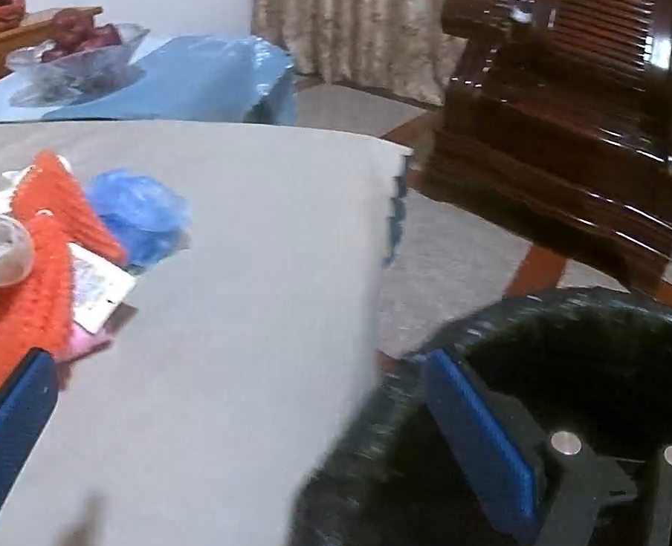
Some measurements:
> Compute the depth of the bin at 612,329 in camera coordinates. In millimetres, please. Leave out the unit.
261
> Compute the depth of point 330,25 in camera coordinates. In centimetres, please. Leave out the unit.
211.2
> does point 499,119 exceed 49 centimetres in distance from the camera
yes
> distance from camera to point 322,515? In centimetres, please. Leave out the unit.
16.7
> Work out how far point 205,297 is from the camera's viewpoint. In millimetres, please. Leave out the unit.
300
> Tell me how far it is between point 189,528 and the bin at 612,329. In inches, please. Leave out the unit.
10.6
